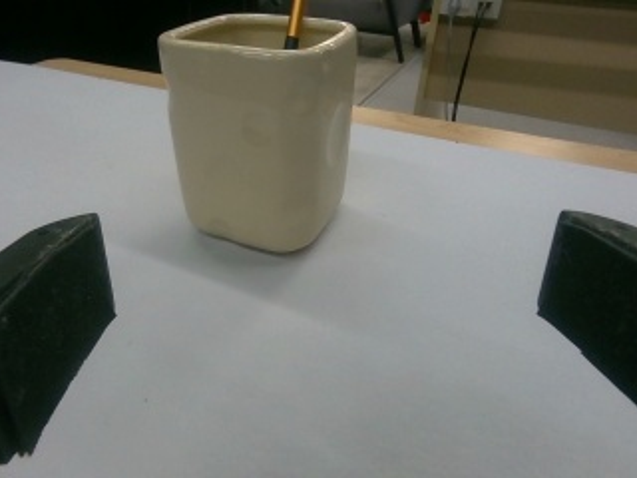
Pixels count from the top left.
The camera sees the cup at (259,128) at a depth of 19.3 centimeters.
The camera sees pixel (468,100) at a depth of 146.9 centimeters.
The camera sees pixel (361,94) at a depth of 254.8 centimeters.
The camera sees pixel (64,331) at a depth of 6.9 centimeters.
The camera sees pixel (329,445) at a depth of 15.7 centimeters.
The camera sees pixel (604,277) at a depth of 7.0 centimeters.
